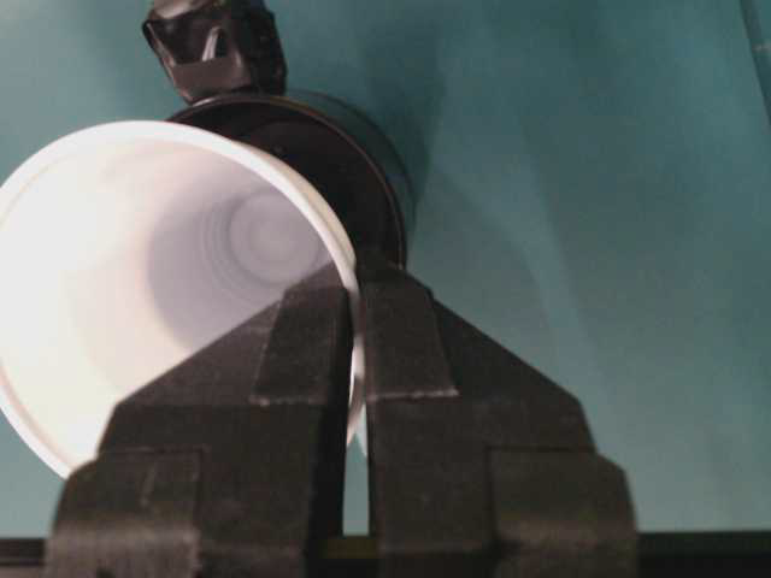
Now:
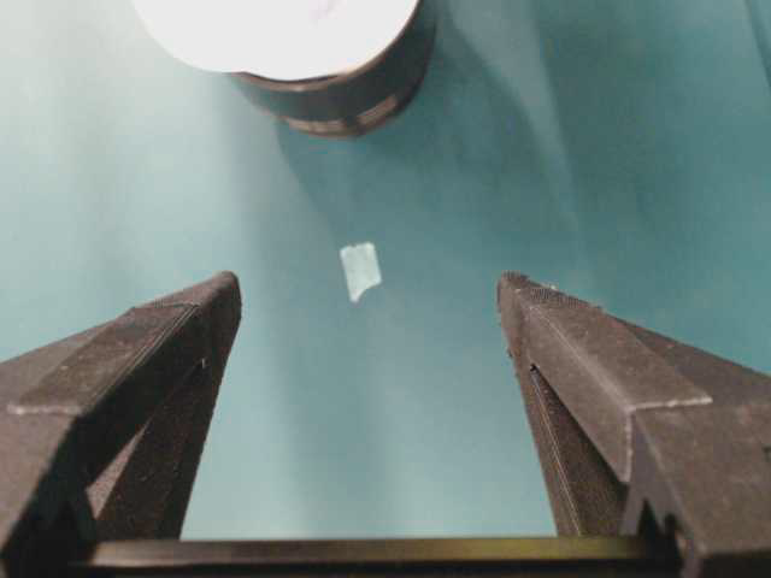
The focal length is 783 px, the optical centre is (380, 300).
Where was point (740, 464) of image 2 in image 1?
on the gripper
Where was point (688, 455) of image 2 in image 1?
on the gripper
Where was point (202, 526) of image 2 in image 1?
out of view
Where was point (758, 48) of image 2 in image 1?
out of view
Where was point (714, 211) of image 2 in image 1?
[744, 349]
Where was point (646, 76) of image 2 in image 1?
[668, 213]
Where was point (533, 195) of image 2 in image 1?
[547, 351]
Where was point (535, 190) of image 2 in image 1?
[549, 346]
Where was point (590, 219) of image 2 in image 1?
[610, 369]
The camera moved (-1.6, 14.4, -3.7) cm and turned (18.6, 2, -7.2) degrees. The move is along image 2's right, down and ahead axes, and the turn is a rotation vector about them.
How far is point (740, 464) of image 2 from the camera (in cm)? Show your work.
In image 1: it moves with the camera, so can't triangulate
Estimated depth ≈ 7.8 cm
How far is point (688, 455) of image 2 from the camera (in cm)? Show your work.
In image 1: it moves with the camera, so can't triangulate
Estimated depth ≈ 8.0 cm
